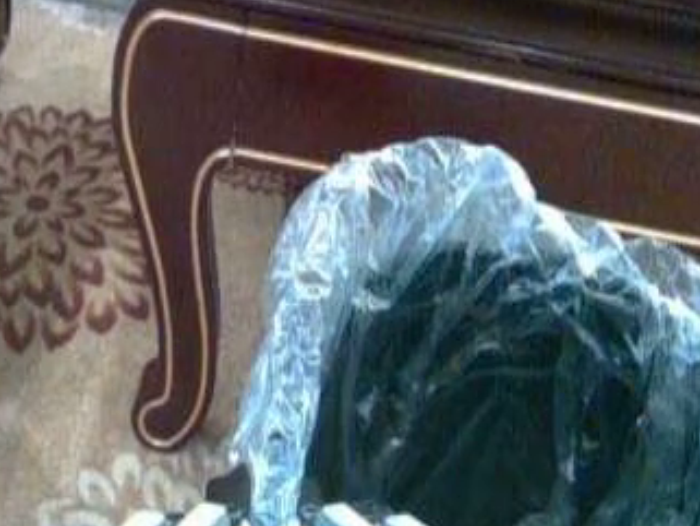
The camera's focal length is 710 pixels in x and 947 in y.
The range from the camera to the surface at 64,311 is 37.3in.
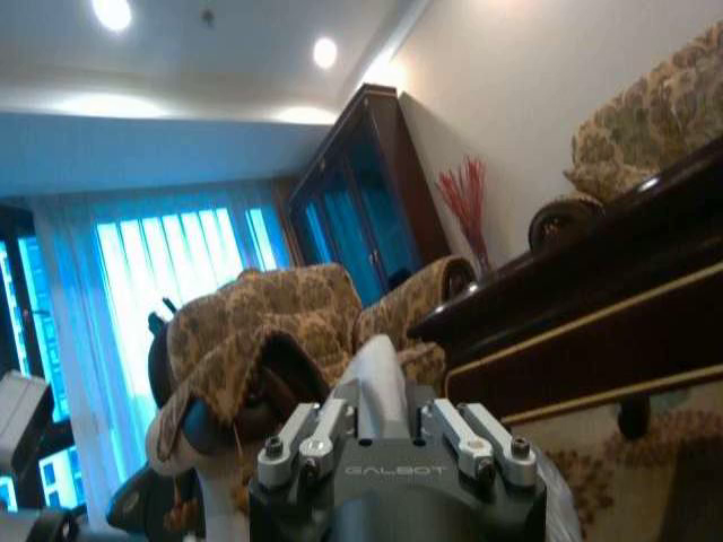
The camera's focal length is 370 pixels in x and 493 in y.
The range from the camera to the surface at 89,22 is 88.0in.
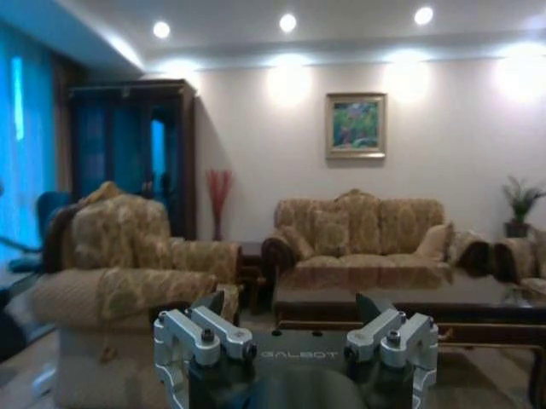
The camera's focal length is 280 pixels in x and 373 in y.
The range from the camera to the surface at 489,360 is 84.3in.
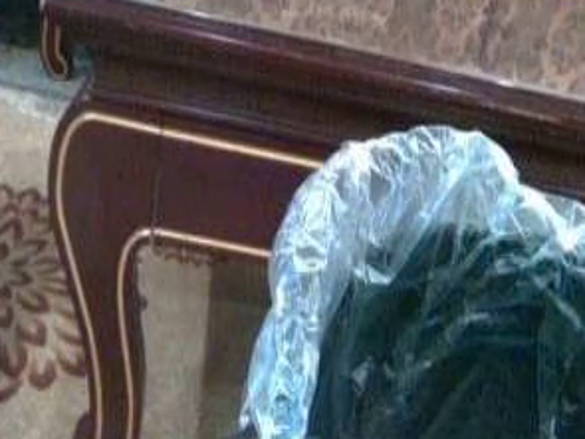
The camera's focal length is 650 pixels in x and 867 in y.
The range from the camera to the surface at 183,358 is 43.1in.
